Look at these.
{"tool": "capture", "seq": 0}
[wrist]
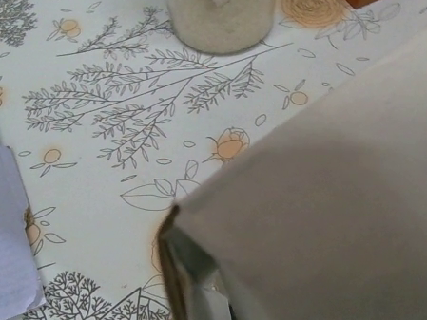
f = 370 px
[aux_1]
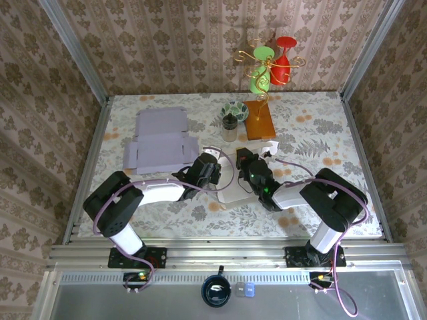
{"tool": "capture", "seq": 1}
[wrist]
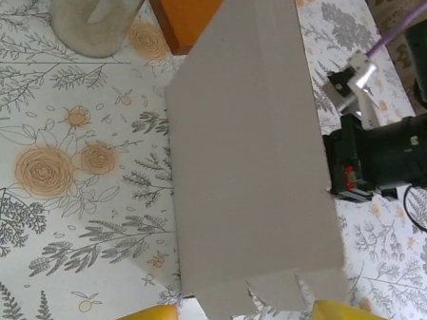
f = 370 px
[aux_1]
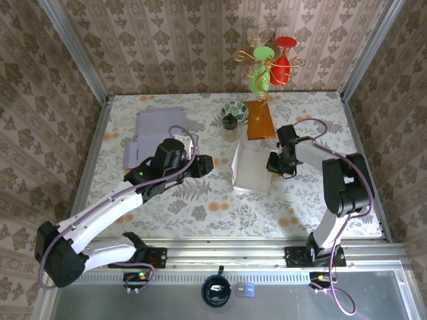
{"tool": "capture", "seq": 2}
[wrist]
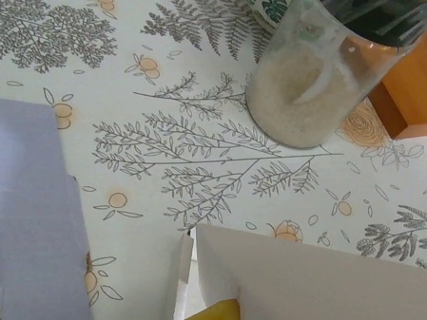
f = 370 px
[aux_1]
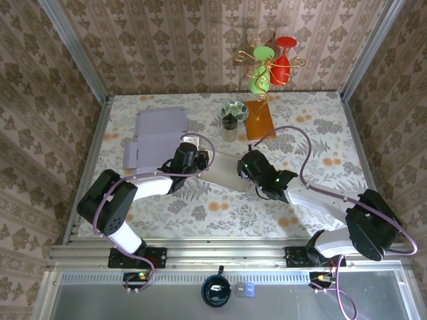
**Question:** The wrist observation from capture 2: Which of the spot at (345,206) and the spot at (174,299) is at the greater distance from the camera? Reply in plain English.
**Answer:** It's the spot at (345,206).

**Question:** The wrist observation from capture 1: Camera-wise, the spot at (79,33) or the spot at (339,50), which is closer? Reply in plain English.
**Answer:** I'd say the spot at (79,33).

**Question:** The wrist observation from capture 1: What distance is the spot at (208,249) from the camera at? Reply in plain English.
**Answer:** Roughly 269 mm.

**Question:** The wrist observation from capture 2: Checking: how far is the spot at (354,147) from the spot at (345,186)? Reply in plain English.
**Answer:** Approximately 35 mm.

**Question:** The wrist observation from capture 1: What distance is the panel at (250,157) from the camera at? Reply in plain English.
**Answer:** 226 mm, roughly.

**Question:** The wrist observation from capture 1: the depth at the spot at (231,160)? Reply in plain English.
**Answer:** Approximately 245 mm.

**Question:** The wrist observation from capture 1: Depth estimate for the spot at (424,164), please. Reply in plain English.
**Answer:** Roughly 282 mm.

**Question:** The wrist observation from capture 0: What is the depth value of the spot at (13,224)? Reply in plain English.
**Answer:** About 171 mm.

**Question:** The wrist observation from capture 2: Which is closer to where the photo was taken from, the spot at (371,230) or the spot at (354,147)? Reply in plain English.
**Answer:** The spot at (371,230), I think.

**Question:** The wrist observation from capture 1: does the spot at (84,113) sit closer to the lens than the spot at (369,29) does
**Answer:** yep

